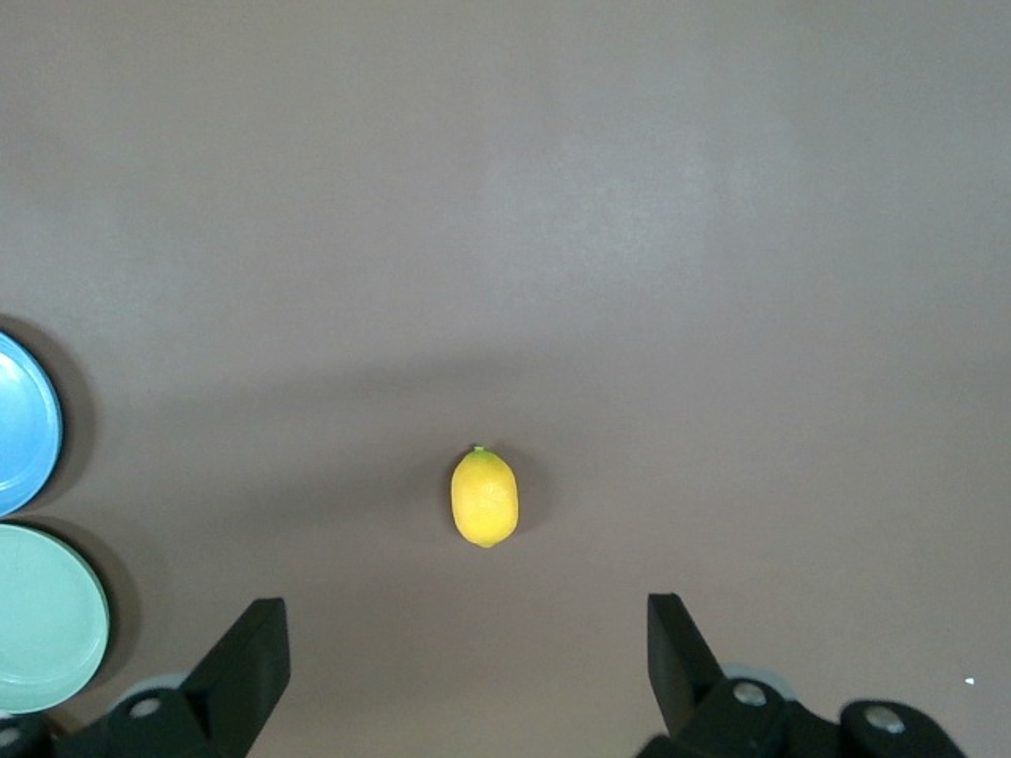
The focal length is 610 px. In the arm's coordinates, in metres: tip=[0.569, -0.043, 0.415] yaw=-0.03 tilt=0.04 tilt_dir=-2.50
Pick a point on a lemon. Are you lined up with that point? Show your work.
Lemon: pixel (487, 496)
Where the gripper would land: (508, 381)
Offset right in the picture ≈ -0.019 m
Offset up in the picture ≈ -0.093 m
Picture right, in the arm's axes = (cos(yaw), sin(yaw)) = (cos(-0.03), sin(-0.03)) = (1.000, -0.030)
Picture up, in the arm's axes = (-sin(yaw), cos(yaw)) = (0.030, 1.000)
Move = offset right * picture right + offset up * picture up = -0.019 * (1.000, -0.030) + (-0.093) * (0.030, 1.000) = (-0.022, -0.092) m
Goal = tip + move = (0.569, -0.043) + (-0.022, -0.092) = (0.547, -0.135) m
Distance to move = sqrt((-0.022)^2 + (-0.092)^2) = 0.095 m
Lined up (within 0.02 m)? 0.095 >= 0.02, so no
